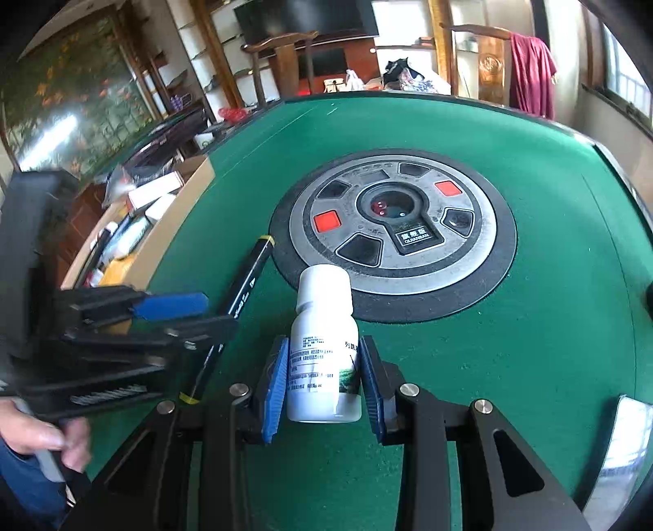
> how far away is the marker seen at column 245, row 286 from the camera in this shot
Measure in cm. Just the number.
19
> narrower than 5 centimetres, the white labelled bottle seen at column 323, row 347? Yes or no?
Yes.
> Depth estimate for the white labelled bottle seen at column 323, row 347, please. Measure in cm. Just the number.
10
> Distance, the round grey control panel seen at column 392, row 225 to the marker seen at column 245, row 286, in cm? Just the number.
13
